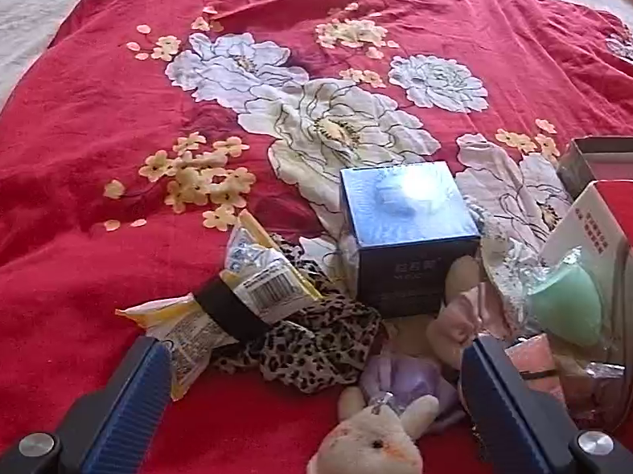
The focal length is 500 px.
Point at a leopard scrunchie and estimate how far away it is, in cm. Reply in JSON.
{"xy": [310, 344], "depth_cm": 27.9}
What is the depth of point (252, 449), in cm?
24.9
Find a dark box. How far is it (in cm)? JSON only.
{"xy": [406, 239], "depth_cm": 27.9}
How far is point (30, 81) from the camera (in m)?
0.414
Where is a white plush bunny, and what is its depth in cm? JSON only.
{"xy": [374, 448], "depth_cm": 22.2}
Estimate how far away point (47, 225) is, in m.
0.330
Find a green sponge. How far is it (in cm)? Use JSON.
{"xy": [567, 304], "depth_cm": 26.2}
